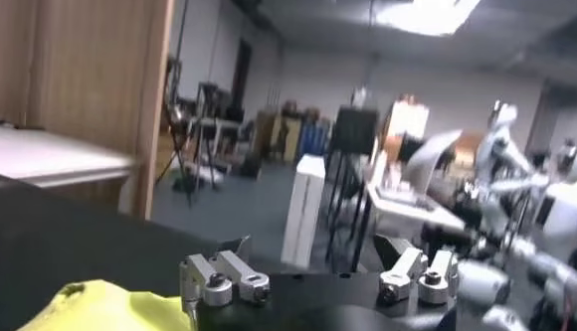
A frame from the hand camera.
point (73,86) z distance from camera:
1.60 m.
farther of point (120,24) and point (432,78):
Point (432,78).
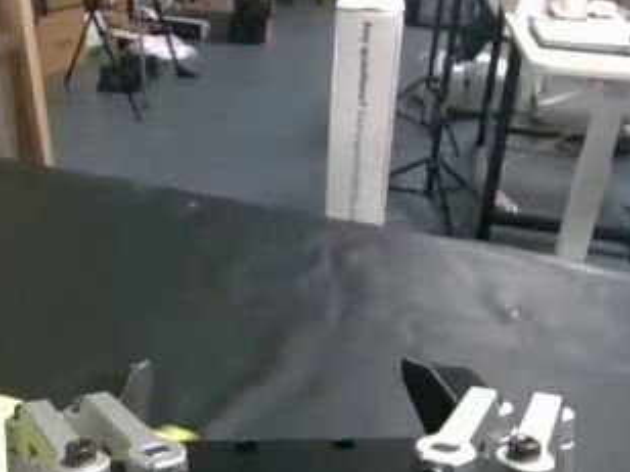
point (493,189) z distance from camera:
2.22 m.
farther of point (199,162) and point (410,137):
Point (410,137).
